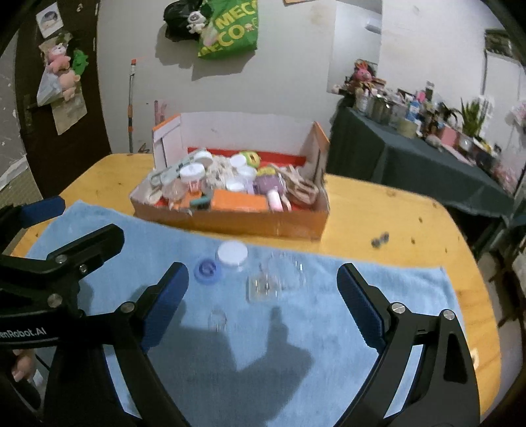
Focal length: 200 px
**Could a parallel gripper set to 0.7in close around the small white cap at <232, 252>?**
no

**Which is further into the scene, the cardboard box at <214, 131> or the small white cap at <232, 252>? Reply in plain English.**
The cardboard box is deeper.

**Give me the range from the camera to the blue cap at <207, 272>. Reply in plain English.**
Around 8in.

